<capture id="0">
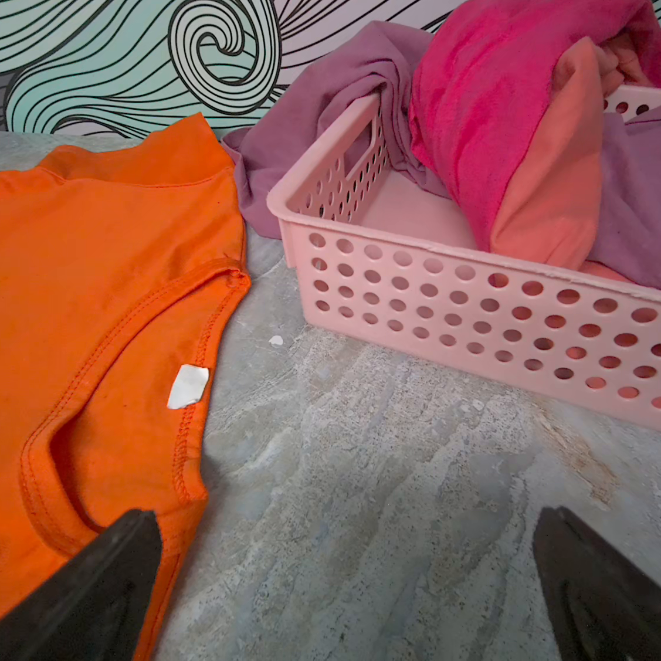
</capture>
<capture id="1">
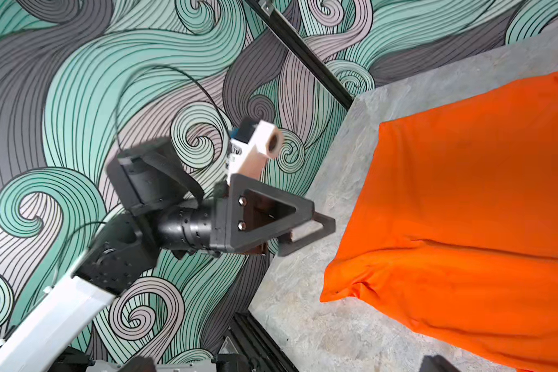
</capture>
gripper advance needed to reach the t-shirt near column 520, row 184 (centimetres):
29.6
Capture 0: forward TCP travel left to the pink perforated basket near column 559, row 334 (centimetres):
9.2
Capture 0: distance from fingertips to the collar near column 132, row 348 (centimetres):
18.5
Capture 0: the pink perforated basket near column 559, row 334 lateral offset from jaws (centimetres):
9.8 to the right
